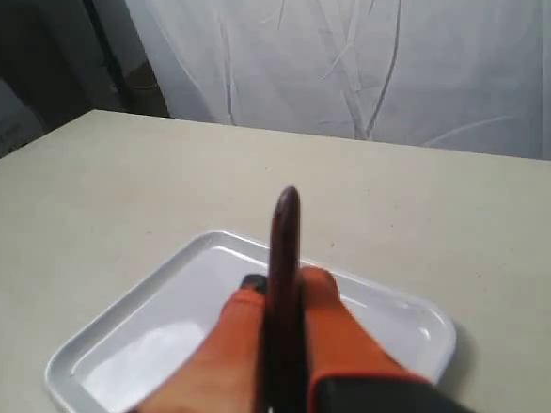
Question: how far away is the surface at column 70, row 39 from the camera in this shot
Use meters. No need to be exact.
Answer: Approximately 1.04 m.

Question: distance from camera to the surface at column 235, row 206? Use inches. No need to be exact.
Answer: It's about 20 in away.

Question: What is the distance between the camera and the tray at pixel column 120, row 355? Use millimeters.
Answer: 373 mm or so.

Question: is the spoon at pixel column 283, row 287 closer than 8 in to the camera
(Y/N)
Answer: Y.

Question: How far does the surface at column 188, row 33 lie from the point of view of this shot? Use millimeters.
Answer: The camera is 814 mm from the surface at column 188, row 33.

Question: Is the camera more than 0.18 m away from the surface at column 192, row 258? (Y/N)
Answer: Y.

